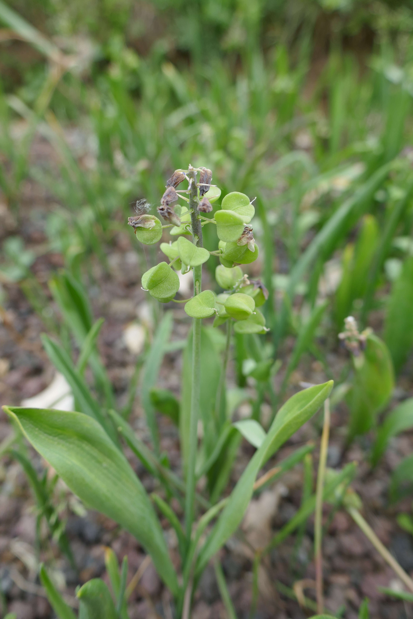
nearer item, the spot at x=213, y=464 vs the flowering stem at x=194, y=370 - the flowering stem at x=194, y=370
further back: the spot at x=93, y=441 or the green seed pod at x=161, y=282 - the spot at x=93, y=441
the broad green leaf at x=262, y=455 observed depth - 12.9 cm
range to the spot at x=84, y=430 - 13.3 cm
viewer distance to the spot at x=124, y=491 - 14.1 cm
